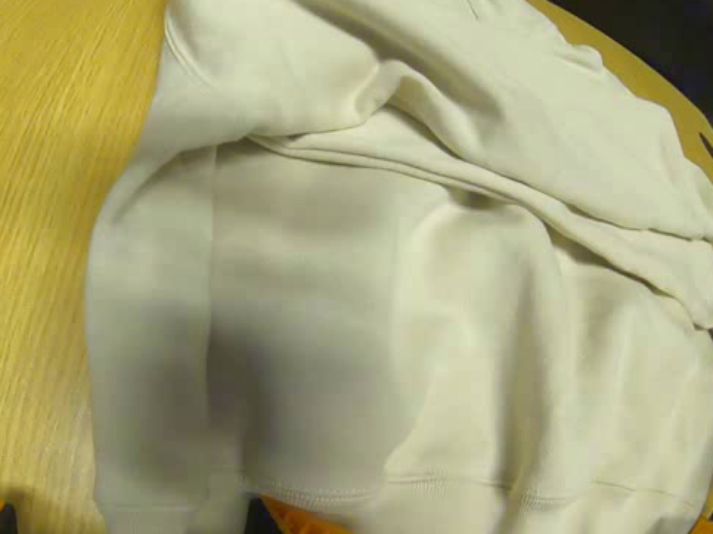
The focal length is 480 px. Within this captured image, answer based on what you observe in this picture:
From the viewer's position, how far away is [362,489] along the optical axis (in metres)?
0.152

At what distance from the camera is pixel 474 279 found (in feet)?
0.662

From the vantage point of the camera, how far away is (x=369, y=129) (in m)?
0.204

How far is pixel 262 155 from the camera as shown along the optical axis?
184 mm

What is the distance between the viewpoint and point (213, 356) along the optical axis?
152 millimetres

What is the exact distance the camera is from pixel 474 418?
7.27 inches
